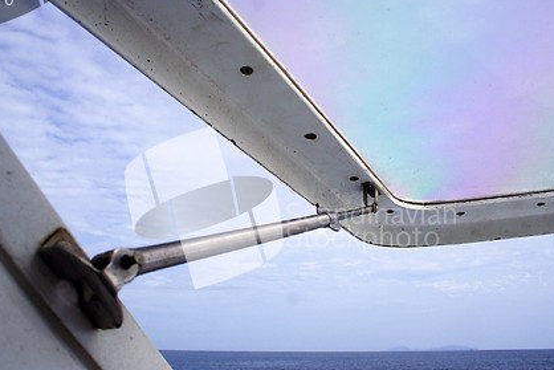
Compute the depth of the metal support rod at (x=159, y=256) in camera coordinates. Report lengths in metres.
0.510 m.
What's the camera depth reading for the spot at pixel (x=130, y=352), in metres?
0.514 m.
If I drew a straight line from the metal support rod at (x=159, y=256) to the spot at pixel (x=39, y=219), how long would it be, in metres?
0.108 m.
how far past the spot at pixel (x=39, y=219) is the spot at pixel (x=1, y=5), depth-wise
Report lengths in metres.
0.124 m.
